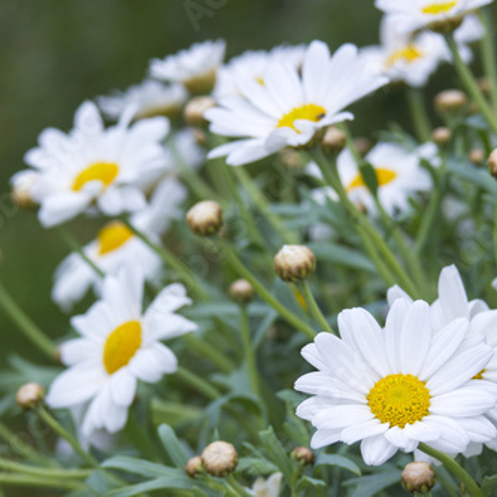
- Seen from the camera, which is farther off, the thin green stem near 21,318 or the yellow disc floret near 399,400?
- the thin green stem
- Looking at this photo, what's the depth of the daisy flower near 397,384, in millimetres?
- about 273 millimetres
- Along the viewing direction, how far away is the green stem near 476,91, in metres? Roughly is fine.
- about 0.35 metres
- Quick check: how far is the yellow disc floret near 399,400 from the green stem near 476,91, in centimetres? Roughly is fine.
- about 11 centimetres
